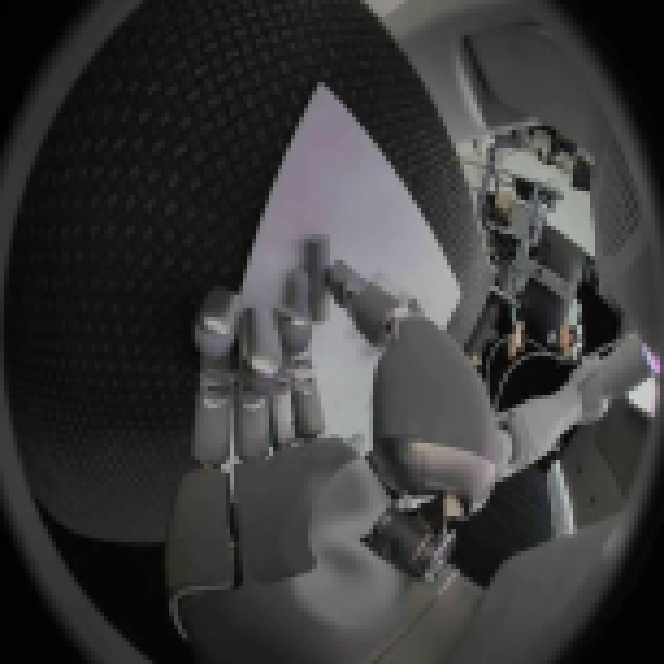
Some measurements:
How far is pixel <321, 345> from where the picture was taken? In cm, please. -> 16.9
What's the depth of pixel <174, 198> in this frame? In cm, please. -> 6.9
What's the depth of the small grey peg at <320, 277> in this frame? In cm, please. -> 12.7
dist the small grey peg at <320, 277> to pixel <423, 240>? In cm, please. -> 14.1
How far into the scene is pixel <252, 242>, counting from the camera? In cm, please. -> 10.3
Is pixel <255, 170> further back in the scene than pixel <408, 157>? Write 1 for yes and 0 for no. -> 0
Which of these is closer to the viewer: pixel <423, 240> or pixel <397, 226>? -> pixel <397, 226>
